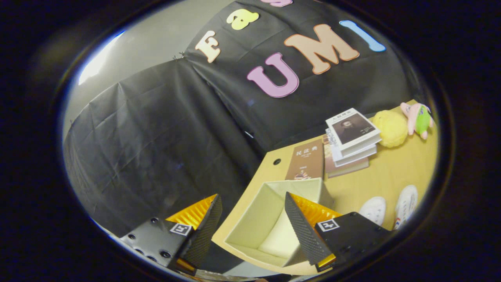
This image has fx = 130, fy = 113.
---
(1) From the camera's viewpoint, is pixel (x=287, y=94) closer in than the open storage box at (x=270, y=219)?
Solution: No
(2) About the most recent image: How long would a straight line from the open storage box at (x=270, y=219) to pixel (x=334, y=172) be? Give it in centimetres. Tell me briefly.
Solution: About 30.5cm.
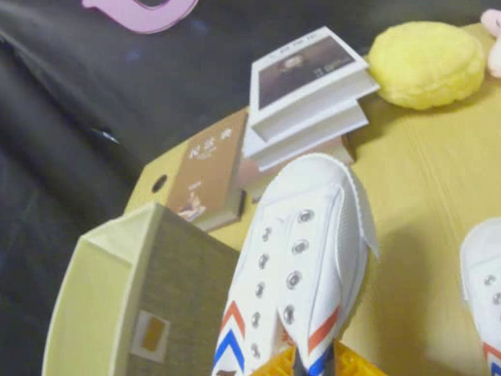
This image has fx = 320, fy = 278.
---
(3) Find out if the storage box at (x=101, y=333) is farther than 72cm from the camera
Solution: No
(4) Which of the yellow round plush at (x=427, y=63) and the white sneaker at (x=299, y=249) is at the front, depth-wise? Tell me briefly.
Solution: Should be the white sneaker.
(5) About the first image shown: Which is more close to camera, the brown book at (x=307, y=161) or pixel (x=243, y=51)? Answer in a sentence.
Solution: That's the brown book at (x=307, y=161).
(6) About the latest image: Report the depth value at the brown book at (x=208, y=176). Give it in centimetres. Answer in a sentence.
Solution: That's 53.6cm.
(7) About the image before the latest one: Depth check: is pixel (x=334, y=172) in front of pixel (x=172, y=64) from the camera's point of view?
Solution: Yes
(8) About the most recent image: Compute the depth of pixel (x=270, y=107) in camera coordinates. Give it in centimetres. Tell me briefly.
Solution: Roughly 40.2cm from the viewpoint.
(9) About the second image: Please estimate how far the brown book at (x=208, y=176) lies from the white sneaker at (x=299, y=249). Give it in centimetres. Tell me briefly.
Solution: Around 40.2cm, point to point.
